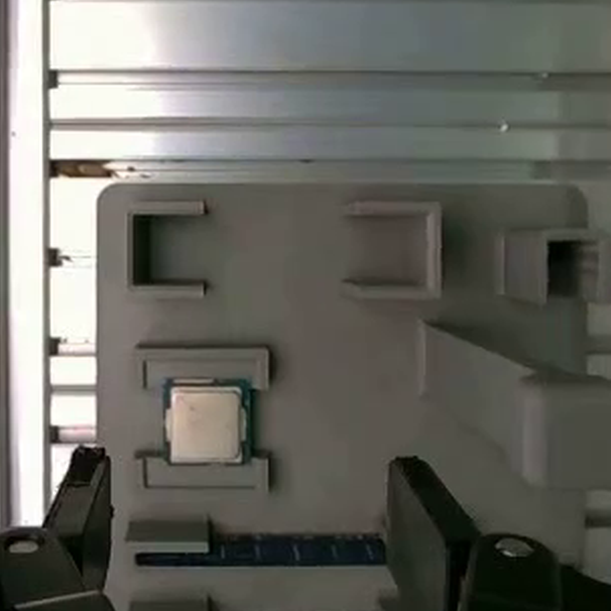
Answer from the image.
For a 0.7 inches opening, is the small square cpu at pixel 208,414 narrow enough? no
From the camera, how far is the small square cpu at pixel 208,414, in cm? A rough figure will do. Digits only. 34
